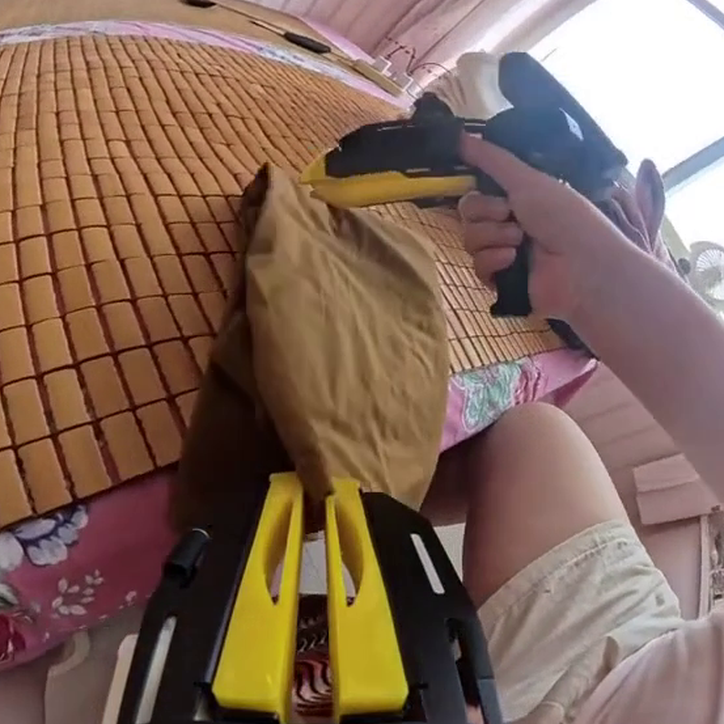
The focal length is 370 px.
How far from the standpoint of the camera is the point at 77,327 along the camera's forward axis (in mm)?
205

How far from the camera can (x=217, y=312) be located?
0.28 m

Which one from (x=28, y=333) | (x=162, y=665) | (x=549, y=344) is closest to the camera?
(x=162, y=665)

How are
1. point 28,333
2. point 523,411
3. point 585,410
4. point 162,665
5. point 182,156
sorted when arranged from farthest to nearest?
point 585,410 → point 523,411 → point 182,156 → point 28,333 → point 162,665

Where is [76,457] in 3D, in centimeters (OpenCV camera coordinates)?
(-16.3, 4.4, 16.7)

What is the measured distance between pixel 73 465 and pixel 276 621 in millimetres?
180

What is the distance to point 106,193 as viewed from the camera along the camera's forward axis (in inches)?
10.84

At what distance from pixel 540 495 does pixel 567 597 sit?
12.8cm

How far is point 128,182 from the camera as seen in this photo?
0.30 metres

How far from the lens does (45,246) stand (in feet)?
0.71

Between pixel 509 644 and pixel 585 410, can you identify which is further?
pixel 585 410

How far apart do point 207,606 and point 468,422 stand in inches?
16.89

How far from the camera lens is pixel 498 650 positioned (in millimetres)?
225

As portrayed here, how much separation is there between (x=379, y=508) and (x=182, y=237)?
0.29 meters

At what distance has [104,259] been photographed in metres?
0.24

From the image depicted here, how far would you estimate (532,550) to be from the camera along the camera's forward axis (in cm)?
31.1

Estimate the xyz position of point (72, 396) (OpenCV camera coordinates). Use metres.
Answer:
(-0.174, 0.009, 0.182)

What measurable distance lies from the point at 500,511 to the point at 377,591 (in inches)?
14.34

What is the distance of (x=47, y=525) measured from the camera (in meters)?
0.14

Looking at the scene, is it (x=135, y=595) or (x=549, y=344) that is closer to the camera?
(x=135, y=595)

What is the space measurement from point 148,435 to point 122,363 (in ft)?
0.18

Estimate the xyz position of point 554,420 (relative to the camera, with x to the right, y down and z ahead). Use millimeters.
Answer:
(252, 63, 448)

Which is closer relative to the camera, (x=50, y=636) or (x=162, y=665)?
(x=162, y=665)
